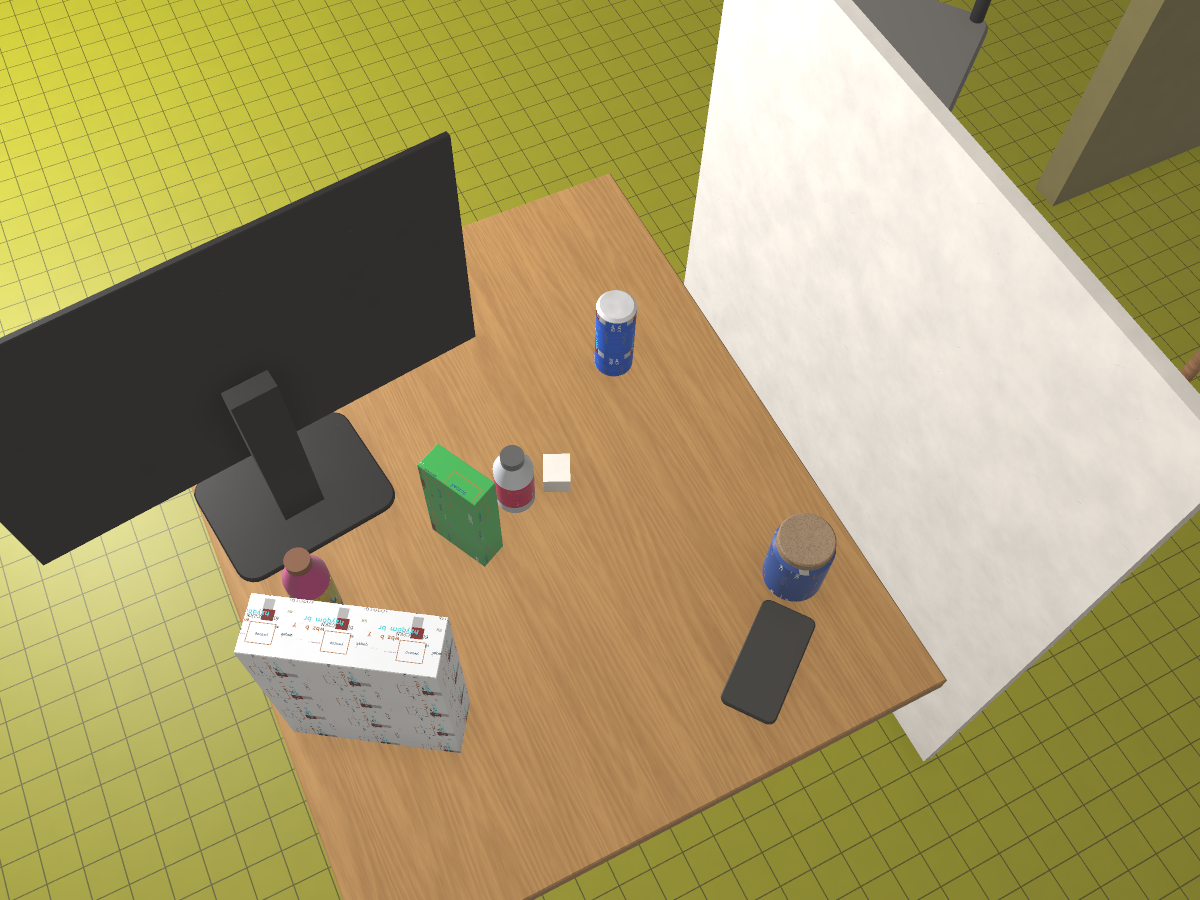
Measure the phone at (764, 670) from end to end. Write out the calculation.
Physical size ≈ 14.1 cm
Opposite edges: (746, 713), (791, 610)
Size in the image = sqrt((791 - 746)^2 + (713 - 610)^2) = 112 px
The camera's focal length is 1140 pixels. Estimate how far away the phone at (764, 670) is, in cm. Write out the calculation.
Depth = focal length * physical size / size in the image = 1140 * 14.1 / 112 = 143.5 cm
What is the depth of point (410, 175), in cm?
114.7
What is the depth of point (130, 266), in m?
2.483
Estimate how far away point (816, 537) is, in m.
1.349
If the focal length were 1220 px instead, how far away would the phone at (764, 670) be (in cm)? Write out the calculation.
Depth = focal length * physical size / size in the image = 1220 * 14.1 / 112 = 153.6 cm
